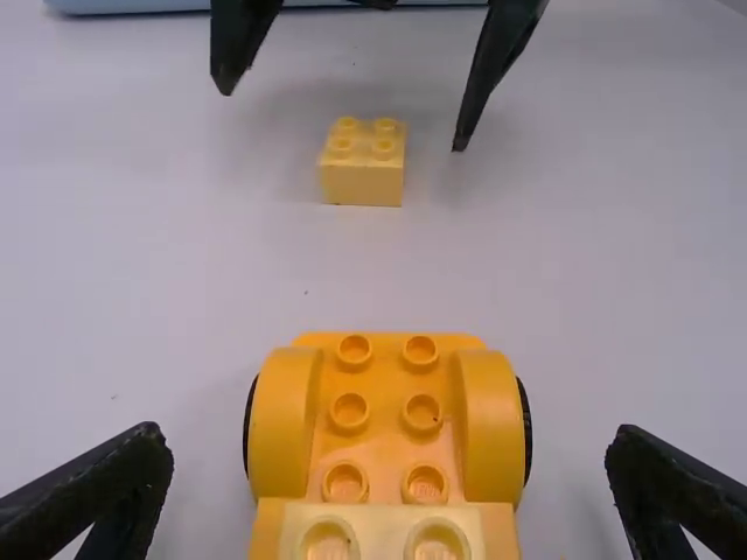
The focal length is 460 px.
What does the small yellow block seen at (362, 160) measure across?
32 millimetres
